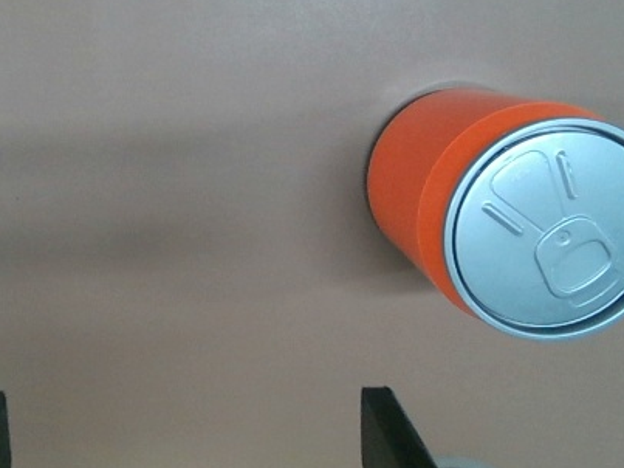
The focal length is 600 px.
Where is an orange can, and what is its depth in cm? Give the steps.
Location: (533, 208)
Edges: (465, 310), (572, 106)
Apparent span = √((572 − 465)² + (310 − 106)²) = 230 px
True span ≈ 16.4 cm
Depth = focal length × true span ÷ apparent span = 600 × 16.4 ÷ 230 = 42.8 cm
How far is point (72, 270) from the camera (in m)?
0.634
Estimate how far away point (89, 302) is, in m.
0.643
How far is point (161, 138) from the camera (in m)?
0.605
